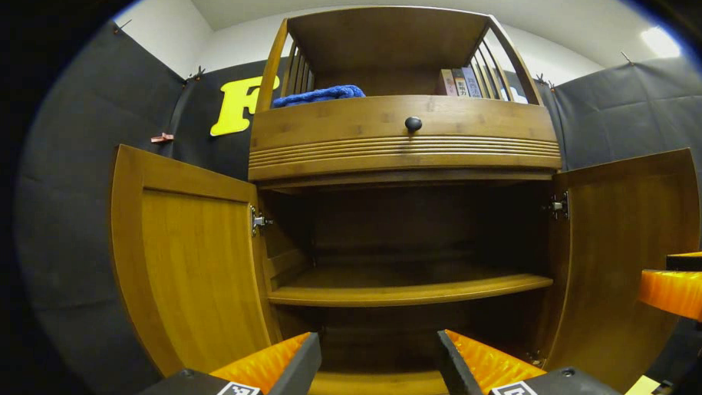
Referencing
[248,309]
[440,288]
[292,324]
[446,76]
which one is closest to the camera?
[248,309]

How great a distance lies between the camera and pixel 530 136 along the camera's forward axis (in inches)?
13.23

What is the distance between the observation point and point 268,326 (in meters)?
0.368

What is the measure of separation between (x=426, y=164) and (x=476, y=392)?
339 mm

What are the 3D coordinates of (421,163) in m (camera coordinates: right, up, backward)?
(0.105, 0.059, -0.357)

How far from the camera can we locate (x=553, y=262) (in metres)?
0.315

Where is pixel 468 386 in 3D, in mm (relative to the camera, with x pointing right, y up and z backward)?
(45, -85, -62)

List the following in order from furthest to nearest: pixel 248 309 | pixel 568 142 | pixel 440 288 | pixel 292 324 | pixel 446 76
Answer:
1. pixel 568 142
2. pixel 446 76
3. pixel 292 324
4. pixel 440 288
5. pixel 248 309

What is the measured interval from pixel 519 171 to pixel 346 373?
2.149 ft

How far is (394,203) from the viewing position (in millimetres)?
751

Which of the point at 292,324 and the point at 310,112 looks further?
the point at 292,324

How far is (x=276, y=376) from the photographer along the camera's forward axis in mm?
80

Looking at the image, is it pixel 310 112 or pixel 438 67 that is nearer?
pixel 310 112

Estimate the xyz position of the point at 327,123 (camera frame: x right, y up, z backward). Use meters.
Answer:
(-0.040, 0.138, -0.387)

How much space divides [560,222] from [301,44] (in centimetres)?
81.7

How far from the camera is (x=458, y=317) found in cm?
68.9

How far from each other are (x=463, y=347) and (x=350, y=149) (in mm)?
335

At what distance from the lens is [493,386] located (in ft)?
0.185

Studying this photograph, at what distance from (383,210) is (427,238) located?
17.1 cm

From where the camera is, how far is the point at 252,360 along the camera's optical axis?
9.0 centimetres

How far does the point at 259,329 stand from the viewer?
0.333 m

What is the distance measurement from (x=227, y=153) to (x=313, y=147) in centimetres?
63.2

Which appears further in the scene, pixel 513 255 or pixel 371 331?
pixel 371 331
